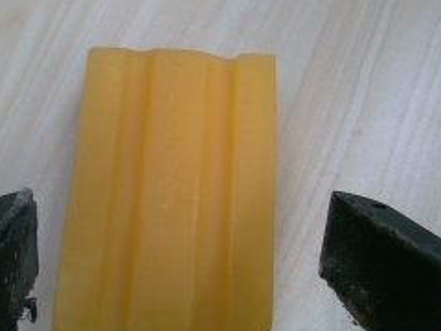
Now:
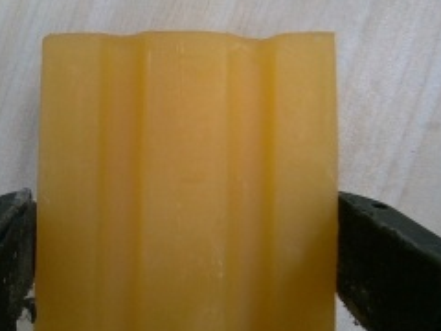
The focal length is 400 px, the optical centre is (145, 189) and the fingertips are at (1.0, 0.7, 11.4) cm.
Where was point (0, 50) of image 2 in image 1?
[55, 66]
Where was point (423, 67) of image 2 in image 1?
[348, 92]
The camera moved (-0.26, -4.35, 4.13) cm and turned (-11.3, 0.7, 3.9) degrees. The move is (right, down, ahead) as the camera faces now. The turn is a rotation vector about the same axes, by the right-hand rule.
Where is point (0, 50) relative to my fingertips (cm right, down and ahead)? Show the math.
Same point in image 1: (55, 66)
Lens distortion: small
Corrected for the turn = (55, 66) rotated by (11.3, -0.7, -3.9) degrees = (30, -20)
Shift in y = -20 - 50 = -70 px
Pixels from centre = -20 - 189 = -209 px
Depth = (focal length * move down - pixels from centre * move ahead) / shift = (400 * (-4.35) - (-209) * 4.13) / (-70) = (-1740 - (-863.17)) / (-70) = -876.83 / (-70) = 12.5 cm
Right of the camera = (x - centre x) * depth / focal length = (0 - 145) * 12.5 / 400 = -4.5 cm
Down from the camera = (y - centre y) * depth / focal length = (50 - 189) * 12.5 / 400 = -4.3 cm
Offset = (right, down, depth) - fingertips = (-4.5, -4.3, 12.5) - (1.0, 0.7, 11.4) = (-5.5, -5.0, 1.1) cm
Between the fingers? no
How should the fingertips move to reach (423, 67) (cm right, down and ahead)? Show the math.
Same point in image 1: (348, 92)
Lens distortion: small
Corrected for the turn = (348, 92) rotated by (11.3, -0.7, -3.9) degrees = (347, -11)
Shift in y = -11 - 67 = -78 px
Pixels from centre = -11 - 189 = -200 px
Depth = (focal length * move down - pixels from centre * move ahead) / shift = (400 * (-4.35) - (-200) * 4.13) / (-78) = (-1740 - (-826)) / (-78) = -914 / (-78) = 11.7 cm
Right of the camera = (x - centre x) * depth / focal length = (423 - 145) * 11.7 / 400 = 8.1 cm
Down from the camera = (y - centre y) * depth / focal length = (67 - 189) * 11.7 / 400 = -3.6 cm
Offset = (right, down, depth) - fingertips = (8.1, -3.6, 11.7) - (1.0, 0.7, 11.4) = (7.1, -4.3, 0.3) cm
Between the fingers? no
